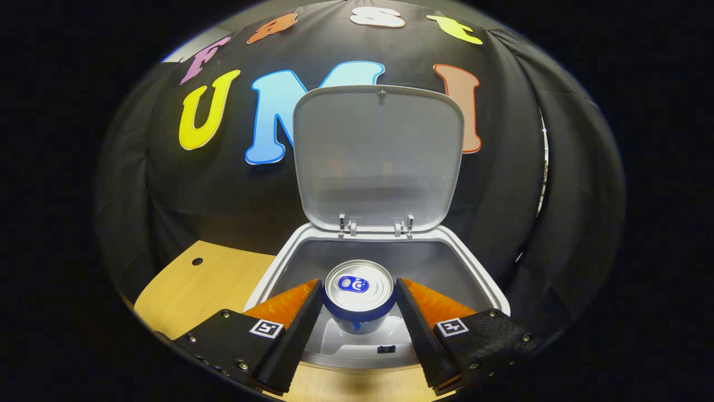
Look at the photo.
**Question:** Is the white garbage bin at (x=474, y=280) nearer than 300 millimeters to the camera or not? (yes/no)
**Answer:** Yes

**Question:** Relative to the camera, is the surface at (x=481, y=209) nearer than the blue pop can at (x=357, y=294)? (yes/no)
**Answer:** No

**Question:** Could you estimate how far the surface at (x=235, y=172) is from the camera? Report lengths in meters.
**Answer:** 0.42 meters

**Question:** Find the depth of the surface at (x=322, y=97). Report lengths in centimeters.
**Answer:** 15 centimeters

